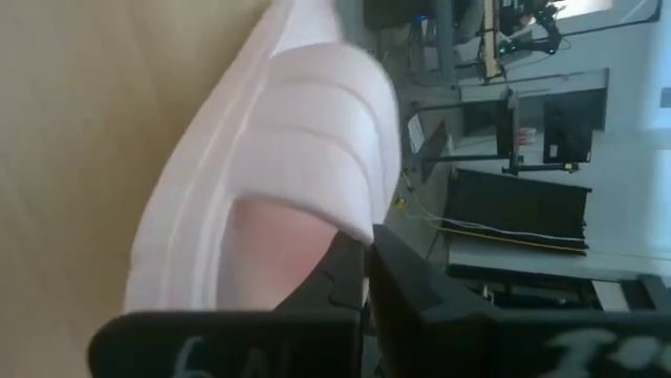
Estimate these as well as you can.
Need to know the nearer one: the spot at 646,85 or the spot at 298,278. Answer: The spot at 298,278
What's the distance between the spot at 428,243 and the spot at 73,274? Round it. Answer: 435 cm
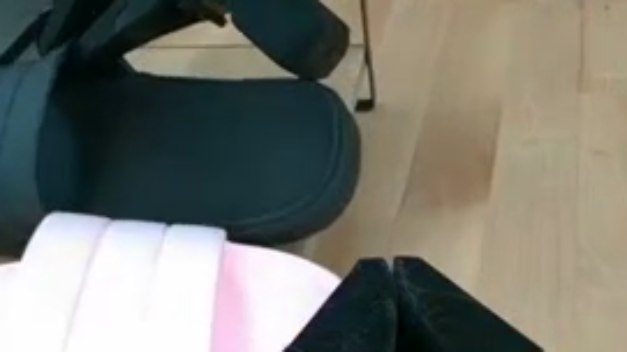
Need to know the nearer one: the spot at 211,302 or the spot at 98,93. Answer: The spot at 211,302
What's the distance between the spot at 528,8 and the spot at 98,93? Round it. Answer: 33 cm
